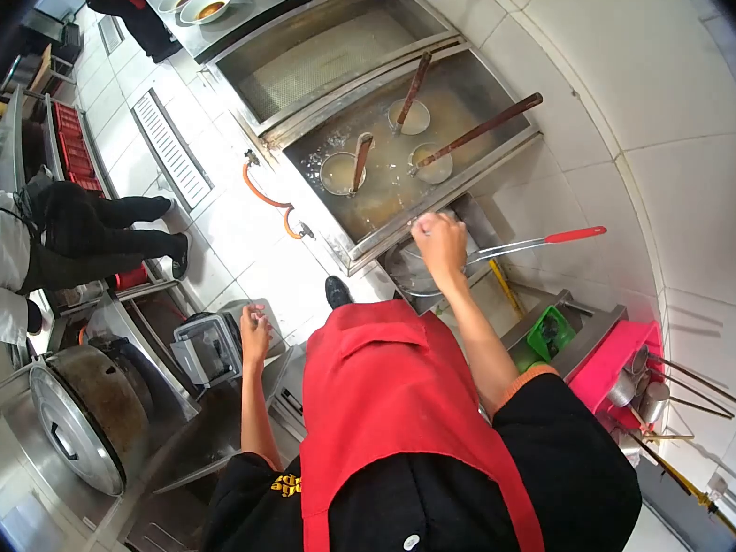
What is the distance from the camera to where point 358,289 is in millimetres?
1483

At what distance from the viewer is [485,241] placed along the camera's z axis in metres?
0.717

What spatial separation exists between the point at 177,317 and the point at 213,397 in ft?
1.602

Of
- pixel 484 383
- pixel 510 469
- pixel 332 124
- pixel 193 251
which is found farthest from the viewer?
pixel 193 251

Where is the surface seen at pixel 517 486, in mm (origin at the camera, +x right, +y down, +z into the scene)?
(123, 172, 166)

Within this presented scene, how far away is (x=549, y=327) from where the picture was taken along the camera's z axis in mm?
924

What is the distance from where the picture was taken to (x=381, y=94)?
0.570 m

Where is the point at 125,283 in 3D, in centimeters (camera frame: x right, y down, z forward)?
(-118.3, 1.8, 103.5)

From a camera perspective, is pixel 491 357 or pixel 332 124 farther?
pixel 332 124

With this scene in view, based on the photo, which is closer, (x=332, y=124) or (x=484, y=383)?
(x=484, y=383)

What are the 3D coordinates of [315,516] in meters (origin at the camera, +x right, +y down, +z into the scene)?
(-0.046, 0.202, 0.177)

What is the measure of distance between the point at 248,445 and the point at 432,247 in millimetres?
467

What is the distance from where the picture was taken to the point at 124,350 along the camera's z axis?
78.8 centimetres

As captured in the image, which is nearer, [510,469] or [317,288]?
[510,469]

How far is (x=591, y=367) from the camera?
0.611m

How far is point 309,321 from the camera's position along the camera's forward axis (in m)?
1.521

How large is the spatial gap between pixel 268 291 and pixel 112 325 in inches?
33.03

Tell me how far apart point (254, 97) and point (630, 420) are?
1.556 meters

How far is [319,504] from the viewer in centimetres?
18.8

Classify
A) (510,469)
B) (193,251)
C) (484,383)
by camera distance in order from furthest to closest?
(193,251) → (484,383) → (510,469)

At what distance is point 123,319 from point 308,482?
1070 mm

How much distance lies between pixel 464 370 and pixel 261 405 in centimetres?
36.7

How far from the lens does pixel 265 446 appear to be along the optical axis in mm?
407
